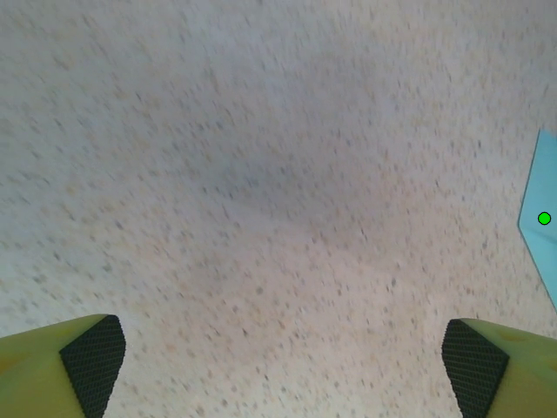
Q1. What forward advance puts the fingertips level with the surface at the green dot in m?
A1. approx. 0.181 metres

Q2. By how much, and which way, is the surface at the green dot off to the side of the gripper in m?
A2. 0.216 metres to the right

